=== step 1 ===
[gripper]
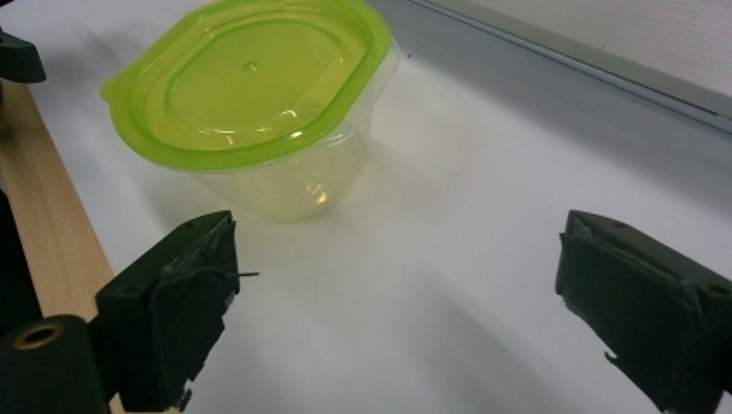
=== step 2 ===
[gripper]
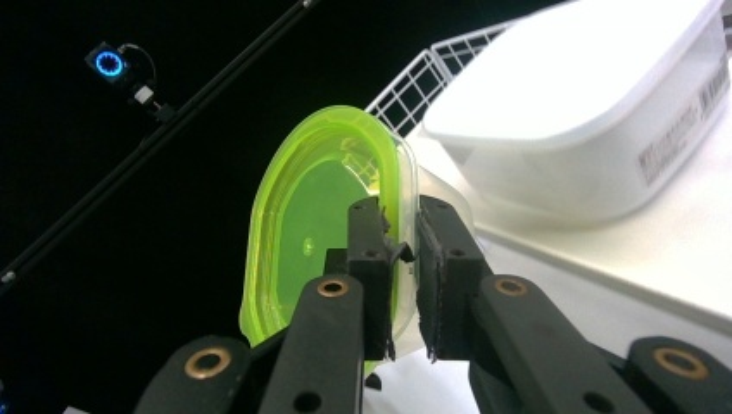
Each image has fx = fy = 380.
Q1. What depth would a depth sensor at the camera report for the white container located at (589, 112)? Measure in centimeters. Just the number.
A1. 14.4

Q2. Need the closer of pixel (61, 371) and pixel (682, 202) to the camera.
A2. pixel (682, 202)

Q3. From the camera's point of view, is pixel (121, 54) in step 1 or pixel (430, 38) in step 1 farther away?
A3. pixel (121, 54) in step 1

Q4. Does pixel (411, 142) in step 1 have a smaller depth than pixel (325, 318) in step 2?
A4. no

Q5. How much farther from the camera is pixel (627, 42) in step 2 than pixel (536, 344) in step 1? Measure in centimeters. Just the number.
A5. 2.7

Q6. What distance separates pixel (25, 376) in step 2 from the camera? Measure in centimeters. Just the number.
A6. 104.5

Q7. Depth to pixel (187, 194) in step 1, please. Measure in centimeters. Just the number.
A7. 19.8

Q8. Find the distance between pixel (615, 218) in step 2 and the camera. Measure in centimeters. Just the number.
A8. 17.2

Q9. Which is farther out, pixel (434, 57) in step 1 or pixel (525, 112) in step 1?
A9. pixel (434, 57) in step 1

